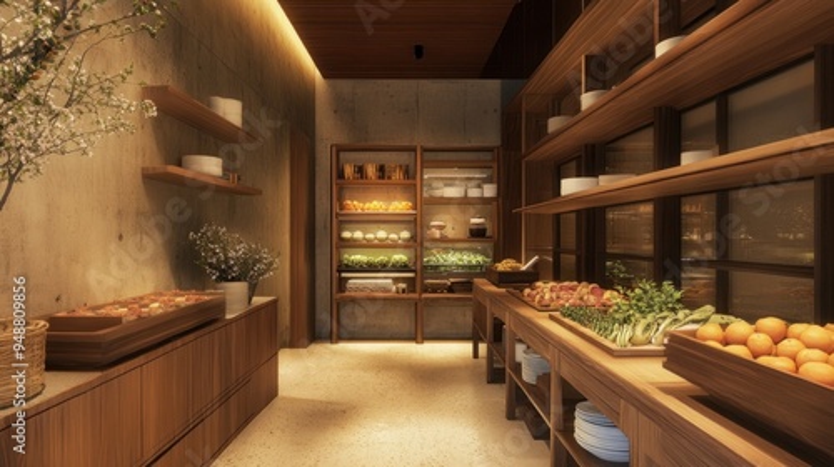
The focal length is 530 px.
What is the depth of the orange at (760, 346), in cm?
136.4
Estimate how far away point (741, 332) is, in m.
1.466
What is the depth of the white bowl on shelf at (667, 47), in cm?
207.6
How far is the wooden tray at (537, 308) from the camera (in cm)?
350.7
